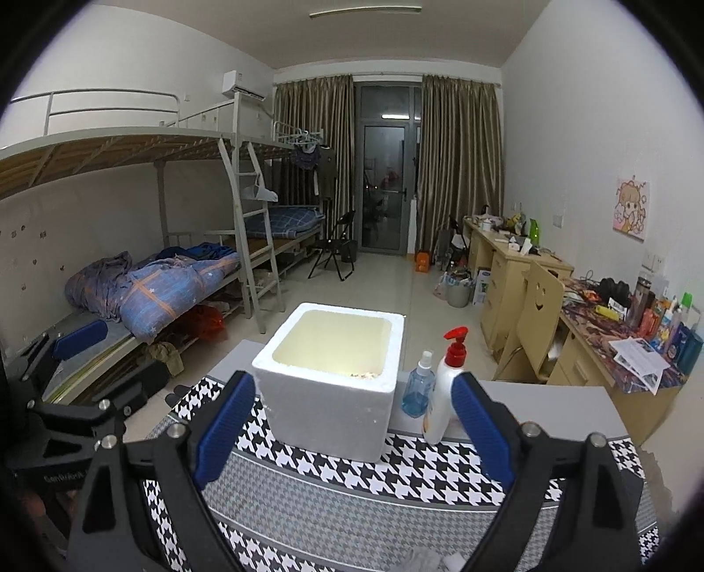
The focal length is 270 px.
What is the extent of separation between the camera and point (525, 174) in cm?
222.9

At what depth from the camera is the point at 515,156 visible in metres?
2.481

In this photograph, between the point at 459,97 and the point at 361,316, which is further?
the point at 459,97

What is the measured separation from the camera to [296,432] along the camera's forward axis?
34.1 centimetres

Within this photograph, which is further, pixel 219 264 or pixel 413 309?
pixel 413 309

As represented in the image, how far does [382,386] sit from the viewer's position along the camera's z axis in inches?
10.95

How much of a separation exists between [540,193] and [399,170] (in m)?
2.059

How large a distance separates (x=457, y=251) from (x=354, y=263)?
4.407 ft

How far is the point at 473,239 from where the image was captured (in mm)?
2610

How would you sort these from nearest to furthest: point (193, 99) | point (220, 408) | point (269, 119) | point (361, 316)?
point (220, 408) → point (361, 316) → point (193, 99) → point (269, 119)

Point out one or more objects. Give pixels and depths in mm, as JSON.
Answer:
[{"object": "white foam box", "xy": [335, 379], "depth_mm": 286}, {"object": "houndstooth cloth", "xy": [440, 475], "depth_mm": 313}, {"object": "blue spray bottle", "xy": [418, 387], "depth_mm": 403}]

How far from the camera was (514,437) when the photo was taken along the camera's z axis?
0.066 meters

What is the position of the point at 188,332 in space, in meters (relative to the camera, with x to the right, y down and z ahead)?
(-1.184, 0.238, 1.678)

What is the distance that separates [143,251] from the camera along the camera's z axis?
1856mm

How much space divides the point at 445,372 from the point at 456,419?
151 mm

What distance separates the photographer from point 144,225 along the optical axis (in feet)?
5.962

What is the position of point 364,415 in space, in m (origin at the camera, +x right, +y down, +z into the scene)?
(0.014, 0.134, 0.293)

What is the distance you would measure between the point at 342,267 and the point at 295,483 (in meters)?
3.135
